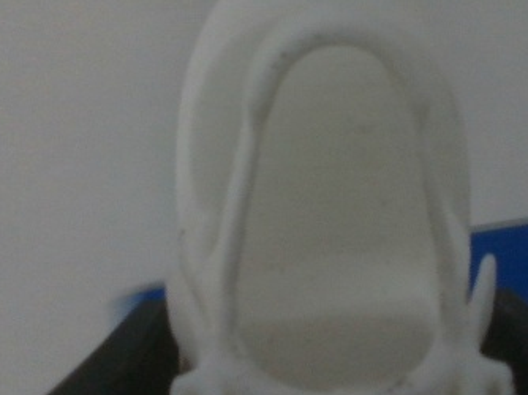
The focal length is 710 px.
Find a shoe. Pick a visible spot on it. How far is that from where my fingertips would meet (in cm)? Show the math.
Where the fingertips would meet: at (333, 342), depth ≈ 11.9 cm
Shoe: at (329, 324), depth ≈ 17.3 cm
Forward = object depth - fingertip depth = 17.3 - 11.9 = 5.4 cm
Right of the fingertips ≈ 0.1 cm
Down from the fingertips ≈ 0.9 cm
Distance = √(forward² + right² + down²) = √(5.4² + 0.1² + 0.9²) = 5.5 cm
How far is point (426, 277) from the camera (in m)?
0.18
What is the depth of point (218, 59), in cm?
17.9
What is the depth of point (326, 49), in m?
0.18
